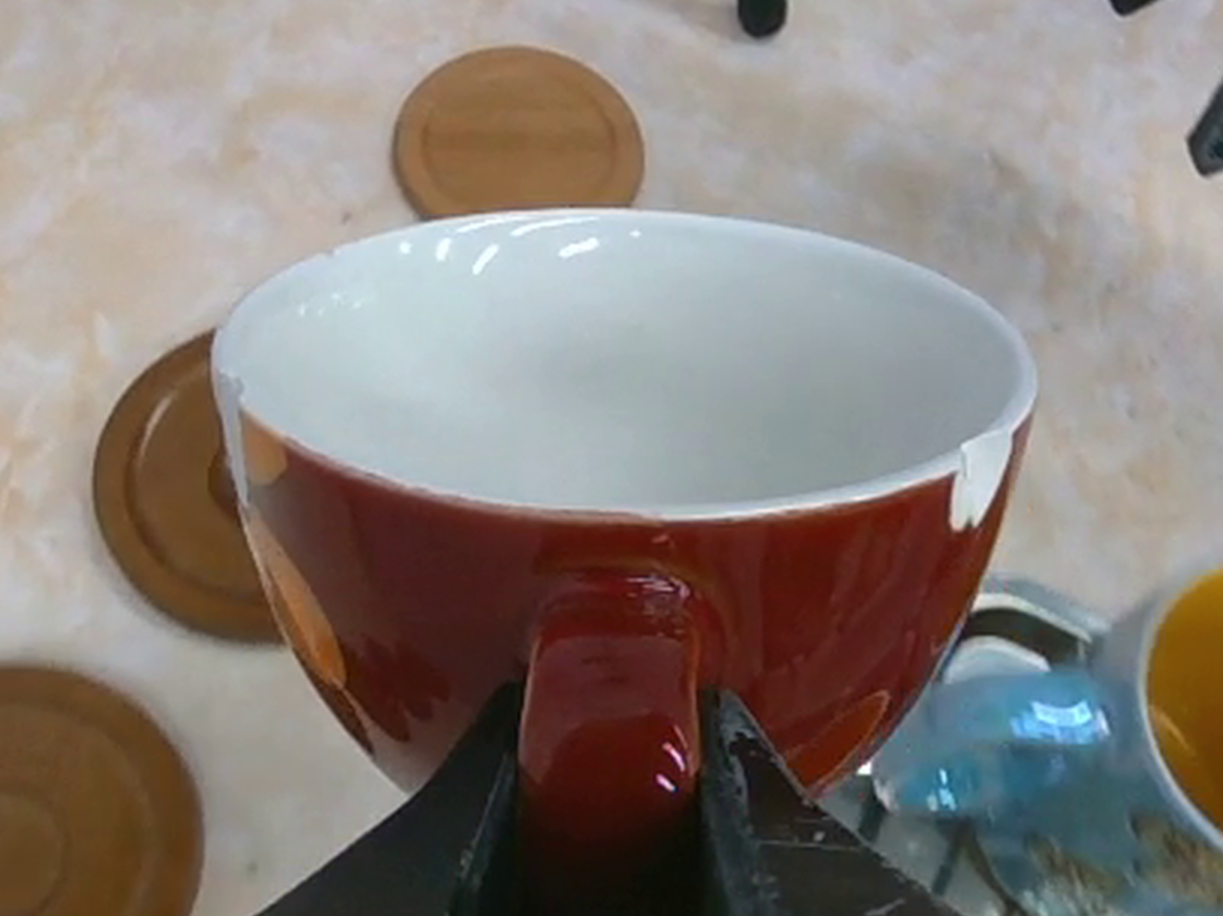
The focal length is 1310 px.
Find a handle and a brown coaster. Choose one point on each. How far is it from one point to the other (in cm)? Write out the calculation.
Handle: at (616, 634), depth ~ 12.8 cm
Brown coaster: at (4, 815), depth ~ 36.7 cm
Gap across the image ~ 18.6 cm
Depth gap = 36.7 - 12.8 = 23.9 cm
Distance = sqrt(gap across the image**2 + depth gap**2) = sqrt(18.6**2 + 23.9**2) = 30.3 cm
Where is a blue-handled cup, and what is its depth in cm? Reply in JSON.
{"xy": [1104, 775], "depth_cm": 31.0}
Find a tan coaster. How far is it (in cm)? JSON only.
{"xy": [173, 534], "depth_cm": 40.1}
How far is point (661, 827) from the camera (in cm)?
11.4
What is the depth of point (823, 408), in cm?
19.6
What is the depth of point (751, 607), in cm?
14.1
